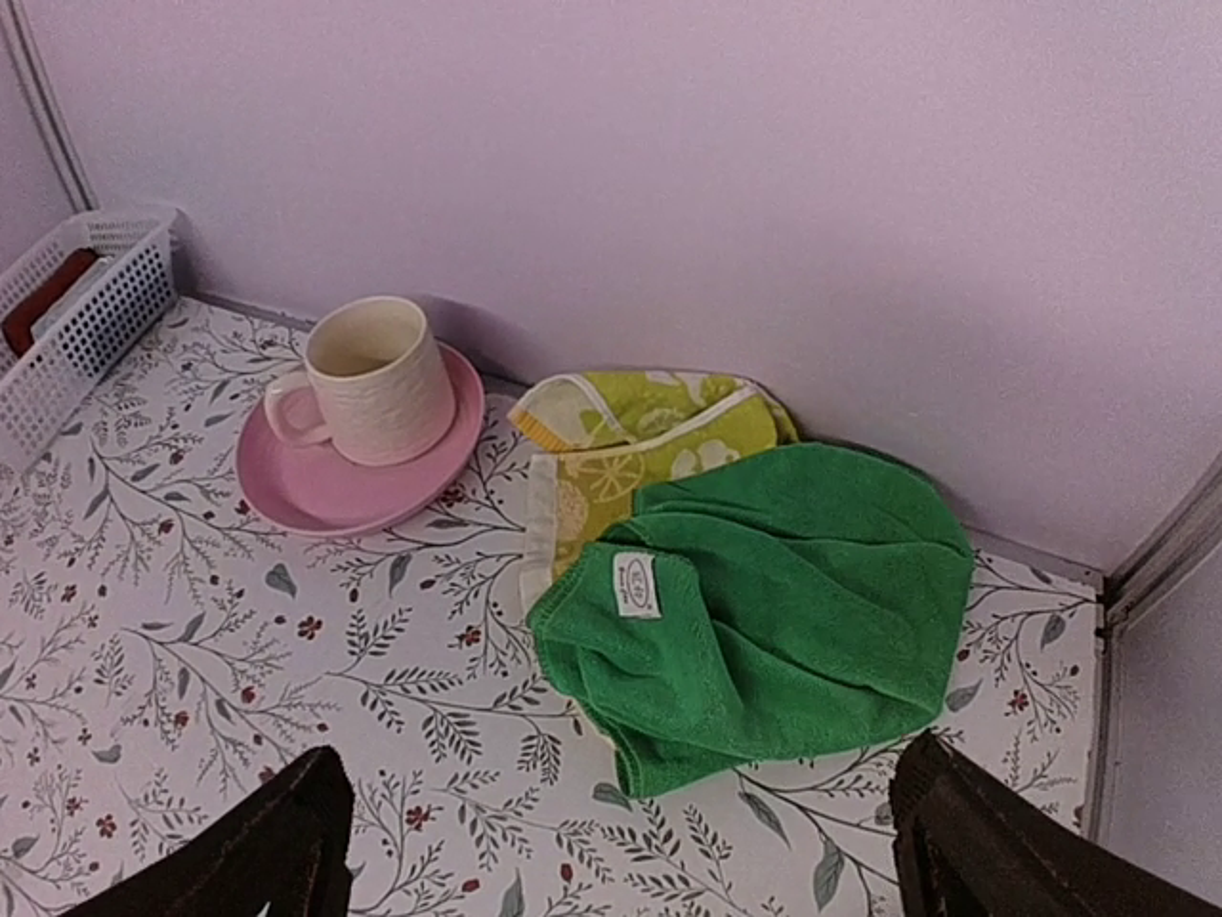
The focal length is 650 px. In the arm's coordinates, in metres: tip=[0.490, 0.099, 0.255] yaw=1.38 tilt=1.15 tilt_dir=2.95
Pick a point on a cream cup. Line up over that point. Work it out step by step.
Cream cup: pixel (375, 379)
Where the gripper would land: (625, 879)
Gap right in the image ≈ -0.153 m
Gap up in the image ≈ 0.276 m
Image right, in the arm's axes = (cos(yaw), sin(yaw)) = (cos(1.38), sin(1.38)) = (0.190, 0.982)
Image up, in the arm's axes = (-sin(yaw), cos(yaw)) = (-0.982, 0.190)
Move = gap right × image right + gap up × image up = -0.153 × (0.190, 0.982) + 0.276 × (-0.982, 0.190) = (-0.300, -0.098) m
Goal = tip + move = (0.490, 0.099) + (-0.300, -0.098) = (0.190, 0.001) m
Distance to move = √((-0.300)² + (-0.098)²) = 0.316 m
Already lined up (within 0.02 m)? 0.316 ≥ 0.02, so no
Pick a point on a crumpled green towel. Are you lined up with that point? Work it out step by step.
Crumpled green towel: pixel (802, 593)
Where the gripper would land: (625, 879)
Gap right in the image ≈ 0.098 m
Gap up in the image ≈ 0.140 m
Image right, in the arm's axes = (cos(yaw), sin(yaw)) = (cos(1.38), sin(1.38)) = (0.190, 0.982)
Image up, in the arm's axes = (-sin(yaw), cos(yaw)) = (-0.982, 0.190)
Move = gap right × image right + gap up × image up = 0.098 × (0.190, 0.982) + 0.140 × (-0.982, 0.190) = (-0.119, 0.123) m
Goal = tip + move = (0.490, 0.099) + (-0.119, 0.123) = (0.371, 0.222) m
Distance to move = √((-0.119)² + 0.123²) = 0.171 m
Lined up (within 0.02 m)? 0.171 ≥ 0.02, so no
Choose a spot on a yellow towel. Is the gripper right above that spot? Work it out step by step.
Yellow towel: pixel (640, 430)
Where the gripper would land: (625, 879)
Gap right in the image ≈ 0.016 m
Gap up in the image ≈ 0.271 m
Image right, in the arm's axes = (cos(yaw), sin(yaw)) = (cos(1.38), sin(1.38)) = (0.190, 0.982)
Image up, in the arm's axes = (-sin(yaw), cos(yaw)) = (-0.982, 0.190)
Move = gap right × image right + gap up × image up = 0.016 × (0.190, 0.982) + 0.271 × (-0.982, 0.190) = (-0.263, 0.067) m
Goal = tip + move = (0.490, 0.099) + (-0.263, 0.067) = (0.227, 0.166) m
Distance to move = √((-0.263)² + 0.067²) = 0.271 m
Lined up (within 0.02 m)? 0.271 ≥ 0.02, so no
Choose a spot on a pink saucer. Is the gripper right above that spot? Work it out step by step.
Pink saucer: pixel (306, 488)
Where the gripper would land: (625, 879)
Gap right in the image ≈ -0.228 m
Gap up in the image ≈ 0.251 m
Image right, in the arm's axes = (cos(yaw), sin(yaw)) = (cos(1.38), sin(1.38)) = (0.190, 0.982)
Image up, in the arm's axes = (-sin(yaw), cos(yaw)) = (-0.982, 0.190)
Move = gap right × image right + gap up × image up = -0.228 × (0.190, 0.982) + 0.251 × (-0.982, 0.190) = (-0.290, -0.176) m
Goal = tip + move = (0.490, 0.099) + (-0.290, -0.176) = (0.200, -0.077) m
Distance to move = √((-0.290)² + (-0.176)²) = 0.339 m
Lined up (within 0.02 m)? 0.339 ≥ 0.02, so no
